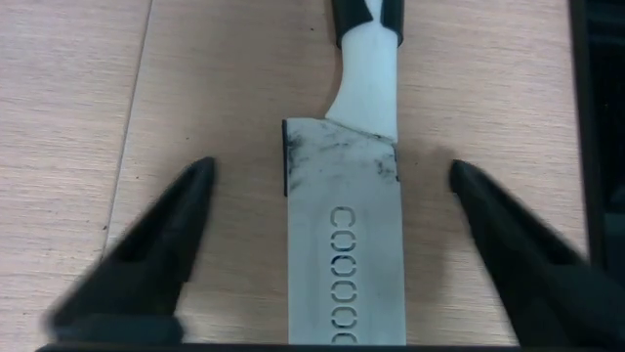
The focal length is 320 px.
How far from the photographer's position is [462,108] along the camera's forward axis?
138 mm

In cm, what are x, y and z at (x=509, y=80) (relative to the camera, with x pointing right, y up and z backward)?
(8.7, 4.1, -13.9)

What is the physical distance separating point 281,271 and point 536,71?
0.140 metres

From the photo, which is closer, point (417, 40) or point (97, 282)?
point (97, 282)

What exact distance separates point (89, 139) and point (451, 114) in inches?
6.05

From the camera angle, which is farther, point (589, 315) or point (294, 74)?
point (294, 74)

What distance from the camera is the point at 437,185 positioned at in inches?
5.31

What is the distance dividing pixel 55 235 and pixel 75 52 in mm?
77

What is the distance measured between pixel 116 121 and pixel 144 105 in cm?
1.3

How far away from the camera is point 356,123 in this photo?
4.88 inches

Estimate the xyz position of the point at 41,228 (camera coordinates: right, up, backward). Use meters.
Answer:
(-0.110, -0.022, -0.130)

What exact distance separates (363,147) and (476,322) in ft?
0.282

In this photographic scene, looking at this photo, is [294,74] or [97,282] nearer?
[97,282]

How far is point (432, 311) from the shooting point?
0.130 meters

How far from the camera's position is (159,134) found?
0.133 meters

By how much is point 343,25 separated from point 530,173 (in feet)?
0.331

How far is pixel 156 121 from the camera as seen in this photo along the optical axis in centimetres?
13.3

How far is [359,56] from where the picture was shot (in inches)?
4.93

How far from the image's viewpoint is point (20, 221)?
0.427 ft

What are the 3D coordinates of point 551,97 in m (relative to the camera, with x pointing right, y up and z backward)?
(0.105, 0.034, -0.139)

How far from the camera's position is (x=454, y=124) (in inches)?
5.40
